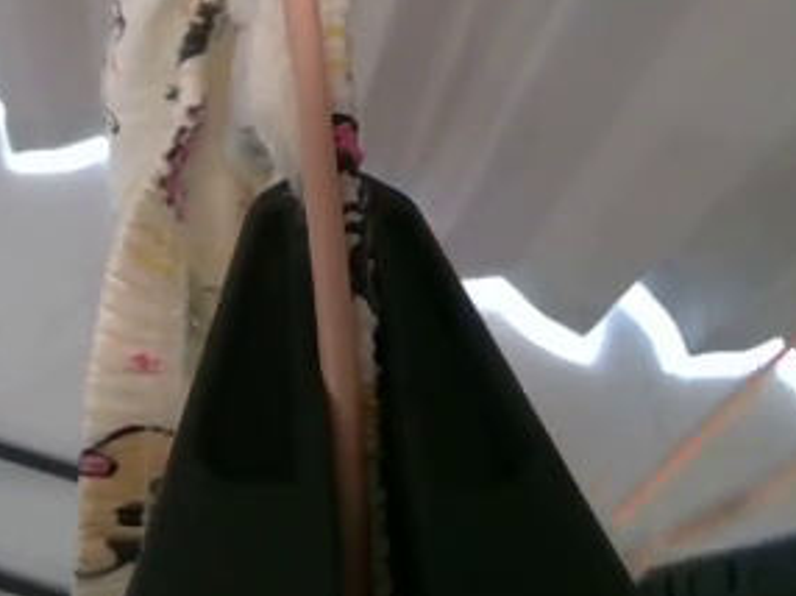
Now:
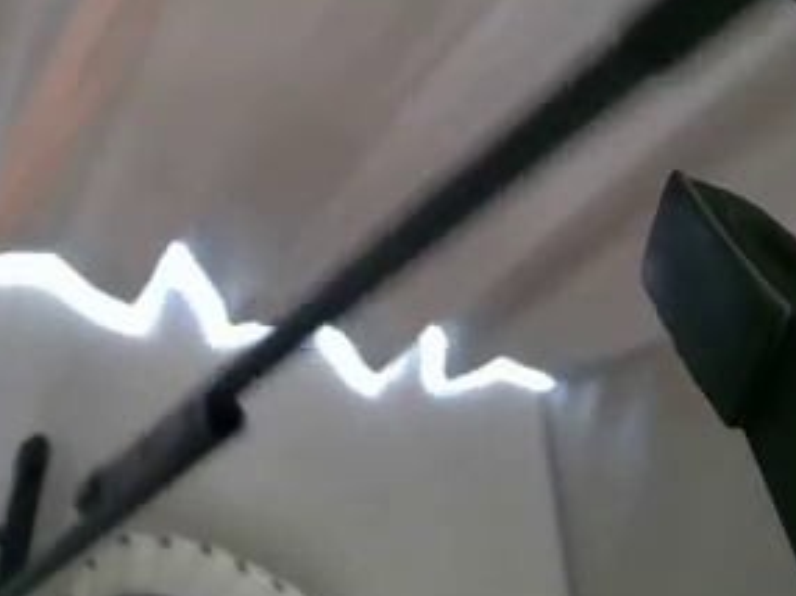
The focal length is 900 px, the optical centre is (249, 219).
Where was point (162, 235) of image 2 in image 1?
[626, 278]
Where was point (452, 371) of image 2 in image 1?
out of view
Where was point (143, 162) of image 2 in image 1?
[617, 195]
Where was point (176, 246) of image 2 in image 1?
[637, 285]
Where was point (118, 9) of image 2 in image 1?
[620, 43]
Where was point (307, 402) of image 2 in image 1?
[777, 452]
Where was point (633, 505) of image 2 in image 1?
out of view
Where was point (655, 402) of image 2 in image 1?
out of view
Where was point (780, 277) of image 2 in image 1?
on the gripper
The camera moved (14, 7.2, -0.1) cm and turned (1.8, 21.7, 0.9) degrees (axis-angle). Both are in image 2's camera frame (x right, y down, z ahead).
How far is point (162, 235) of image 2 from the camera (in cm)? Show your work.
Same point in image 1: (626, 278)
Lens distortion: small
With the camera's turn undone = (626, 278) rotated by (-1.8, -21.7, -0.9) degrees = (267, 298)
Disparity in x = 267 - 162 = 105 px
Pixels from centre = 267 - 249 = 18 px
Depth = (focal length · move right - pixels from centre · move ahead) / disparity = (900 · 14 - 18 · (-0.1)) / 105 = (12600 - (-1.8)) / 105 = 12601.8 / 105 = 120.0 cm
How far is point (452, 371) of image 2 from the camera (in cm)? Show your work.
Same point in image 1: out of view, so can't triangulate
Estimated depth ≈ 151.0 cm
